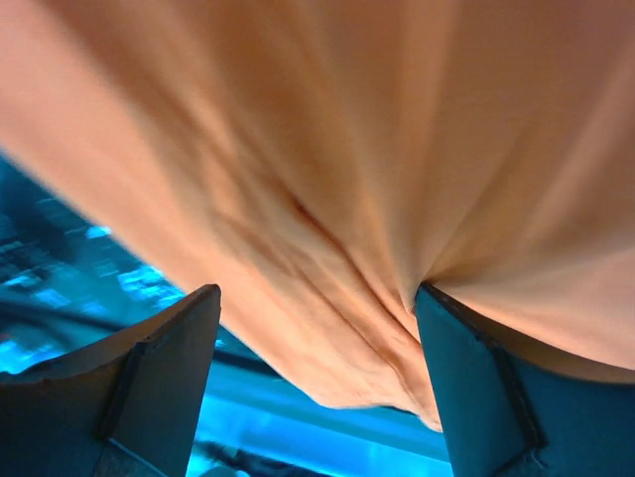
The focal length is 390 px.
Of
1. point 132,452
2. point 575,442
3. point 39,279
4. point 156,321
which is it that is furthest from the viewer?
point 39,279

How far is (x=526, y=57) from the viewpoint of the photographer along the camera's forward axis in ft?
0.256

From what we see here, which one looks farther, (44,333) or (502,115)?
(44,333)

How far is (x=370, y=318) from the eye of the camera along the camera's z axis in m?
0.167

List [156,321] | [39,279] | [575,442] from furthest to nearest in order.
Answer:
[39,279]
[156,321]
[575,442]

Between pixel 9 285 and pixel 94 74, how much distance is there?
261mm

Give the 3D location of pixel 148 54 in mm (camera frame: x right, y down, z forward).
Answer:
(-45, -48, 99)

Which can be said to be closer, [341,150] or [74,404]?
[74,404]

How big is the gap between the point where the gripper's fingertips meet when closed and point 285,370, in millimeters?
109

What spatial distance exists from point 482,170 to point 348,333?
3.94 inches

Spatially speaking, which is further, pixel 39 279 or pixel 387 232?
pixel 39 279

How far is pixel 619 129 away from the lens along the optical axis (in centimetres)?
8.4

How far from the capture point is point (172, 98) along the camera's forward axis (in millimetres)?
109

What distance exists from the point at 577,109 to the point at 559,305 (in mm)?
78

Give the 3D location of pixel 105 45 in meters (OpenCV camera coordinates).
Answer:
(-0.056, -0.051, 0.099)

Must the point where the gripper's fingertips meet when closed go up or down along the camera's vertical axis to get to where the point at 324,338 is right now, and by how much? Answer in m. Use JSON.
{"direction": "down", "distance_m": 0.027}

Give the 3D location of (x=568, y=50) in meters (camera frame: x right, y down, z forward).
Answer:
(0.048, -0.038, 0.075)

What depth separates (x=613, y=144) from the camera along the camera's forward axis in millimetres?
87

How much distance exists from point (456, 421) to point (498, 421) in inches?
1.10

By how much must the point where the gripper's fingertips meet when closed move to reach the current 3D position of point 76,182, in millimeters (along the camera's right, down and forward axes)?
(-94, -43, 2)

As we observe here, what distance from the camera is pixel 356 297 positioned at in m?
0.157

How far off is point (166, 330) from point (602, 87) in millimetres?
113

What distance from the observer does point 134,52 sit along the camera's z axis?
9.9 cm

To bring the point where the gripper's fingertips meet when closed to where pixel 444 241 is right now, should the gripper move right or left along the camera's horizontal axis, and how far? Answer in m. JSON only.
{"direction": "right", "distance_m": 0.041}

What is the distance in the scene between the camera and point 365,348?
183 millimetres

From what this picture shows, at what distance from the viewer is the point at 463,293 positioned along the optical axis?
5.61 inches
